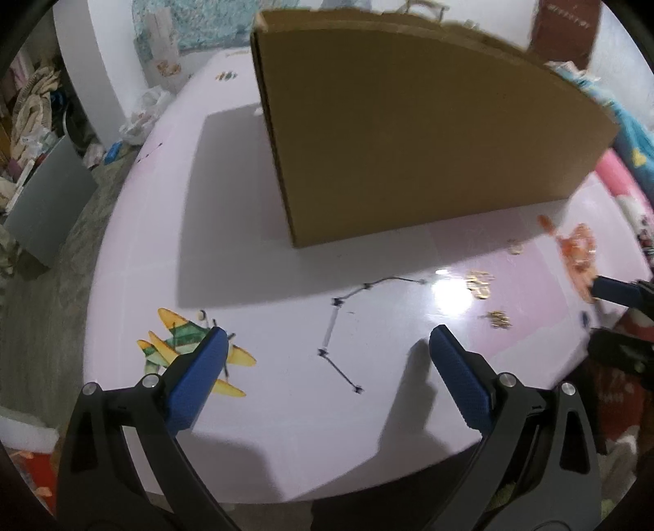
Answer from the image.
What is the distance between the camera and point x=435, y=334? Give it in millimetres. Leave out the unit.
104
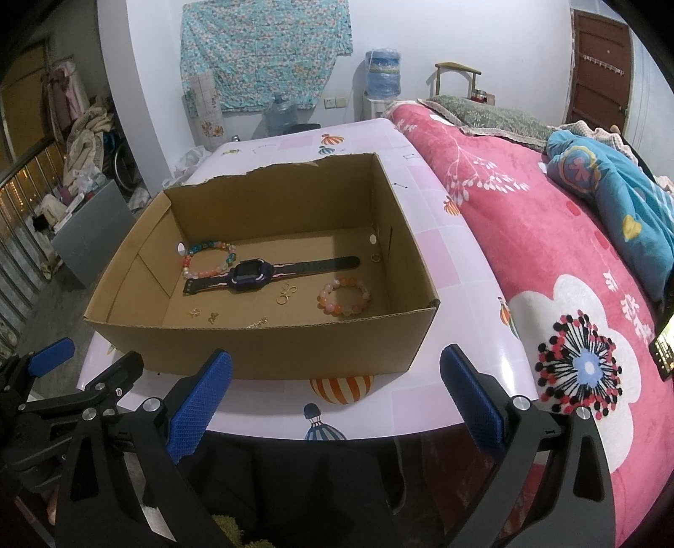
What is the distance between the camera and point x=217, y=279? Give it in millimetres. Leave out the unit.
318
